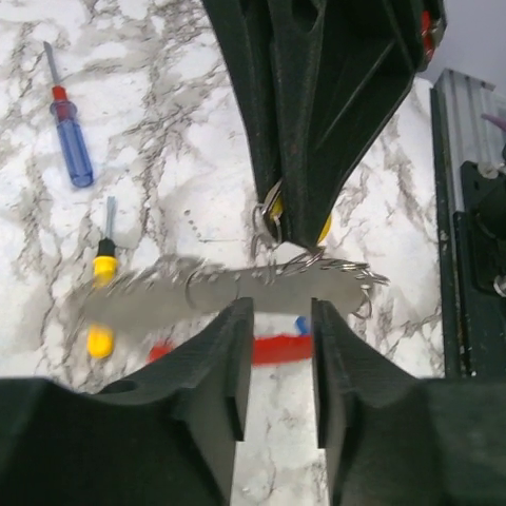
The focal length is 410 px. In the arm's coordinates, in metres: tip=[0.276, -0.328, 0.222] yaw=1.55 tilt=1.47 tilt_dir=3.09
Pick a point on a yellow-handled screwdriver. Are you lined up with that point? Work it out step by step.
Yellow-handled screwdriver: pixel (101, 339)
Going straight down, the gripper lands at: (228, 428)
Offset right in the picture: about -0.101 m
Offset up in the picture: about 0.054 m
Picture right, in the arm's axes = (cos(yaw), sin(yaw)) = (cos(1.55), sin(1.55)) = (0.021, 1.000)
Picture up, in the arm's axes = (-sin(yaw), cos(yaw)) = (-1.000, 0.021)
Move = offset right * picture right + offset up * picture up = -0.101 * (0.021, 1.000) + 0.054 * (-1.000, 0.021) = (-0.056, -0.100) m
Goal = tip + move = (0.276, -0.328) + (-0.056, -0.100) = (0.220, -0.428) m
Length of the move = sqrt((-0.056)^2 + (-0.100)^2) = 0.115 m
Lined up (within 0.02 m)? 0.115 >= 0.02, so no
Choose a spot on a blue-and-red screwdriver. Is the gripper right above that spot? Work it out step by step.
Blue-and-red screwdriver: pixel (76, 155)
Going straight down, the gripper lands at: (228, 428)
Offset right in the picture: about -0.165 m
Offset up in the picture: about 0.224 m
Picture right, in the arm's axes = (cos(yaw), sin(yaw)) = (cos(1.55), sin(1.55)) = (0.021, 1.000)
Picture up, in the arm's axes = (-sin(yaw), cos(yaw)) = (-1.000, 0.021)
Move = offset right * picture right + offset up * picture up = -0.165 * (0.021, 1.000) + 0.224 * (-1.000, 0.021) = (-0.227, -0.160) m
Goal = tip + move = (0.276, -0.328) + (-0.227, -0.160) = (0.049, -0.488) m
Length of the move = sqrt((-0.227)^2 + (-0.160)^2) = 0.278 m
Lined up (within 0.02 m)? 0.278 >= 0.02, so no
